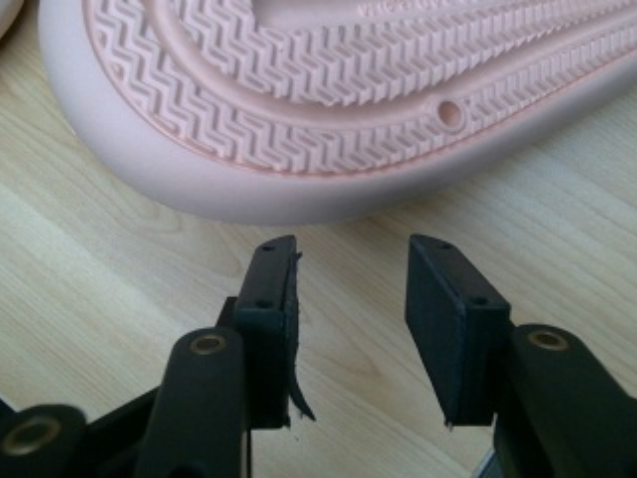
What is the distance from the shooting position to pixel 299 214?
0.115 metres

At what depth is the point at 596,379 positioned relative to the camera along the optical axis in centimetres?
6.4

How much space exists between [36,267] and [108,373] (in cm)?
6.4

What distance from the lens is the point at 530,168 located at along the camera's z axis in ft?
0.665

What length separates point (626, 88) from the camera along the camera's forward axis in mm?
159

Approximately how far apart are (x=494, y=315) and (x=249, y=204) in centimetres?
6.4

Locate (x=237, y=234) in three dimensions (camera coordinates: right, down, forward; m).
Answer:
(-0.039, -0.002, 0.208)

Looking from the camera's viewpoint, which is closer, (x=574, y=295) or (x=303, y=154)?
(x=303, y=154)

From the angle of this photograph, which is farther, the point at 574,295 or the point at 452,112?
the point at 574,295

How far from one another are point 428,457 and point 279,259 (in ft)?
0.470

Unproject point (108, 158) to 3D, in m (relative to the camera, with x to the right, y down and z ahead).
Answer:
(-0.054, -0.021, 0.110)

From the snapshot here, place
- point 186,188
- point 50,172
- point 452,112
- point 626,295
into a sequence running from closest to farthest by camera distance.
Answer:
point 186,188, point 452,112, point 626,295, point 50,172

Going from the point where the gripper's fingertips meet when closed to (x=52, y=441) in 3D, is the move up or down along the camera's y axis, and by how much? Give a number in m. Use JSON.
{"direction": "down", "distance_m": 0.017}

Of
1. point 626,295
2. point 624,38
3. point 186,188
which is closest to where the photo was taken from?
point 186,188

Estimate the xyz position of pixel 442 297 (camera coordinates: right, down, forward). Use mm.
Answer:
(24, 11, 84)

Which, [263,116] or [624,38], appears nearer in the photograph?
[263,116]

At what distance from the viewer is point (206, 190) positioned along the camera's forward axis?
0.108m

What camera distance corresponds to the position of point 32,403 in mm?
206

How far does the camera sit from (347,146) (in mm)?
115

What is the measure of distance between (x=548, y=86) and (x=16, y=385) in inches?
10.25

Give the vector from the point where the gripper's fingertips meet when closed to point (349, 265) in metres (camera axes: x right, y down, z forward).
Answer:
(0.006, 0.004, 0.091)

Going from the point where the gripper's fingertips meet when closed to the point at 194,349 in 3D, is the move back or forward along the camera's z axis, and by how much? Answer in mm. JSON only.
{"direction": "back", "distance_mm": 41}

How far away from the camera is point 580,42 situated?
0.147 meters

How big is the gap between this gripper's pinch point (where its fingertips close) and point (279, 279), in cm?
2.9

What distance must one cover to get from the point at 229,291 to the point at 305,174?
11.0 centimetres

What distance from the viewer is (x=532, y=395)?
63 mm

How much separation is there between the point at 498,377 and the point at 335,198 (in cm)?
5.9
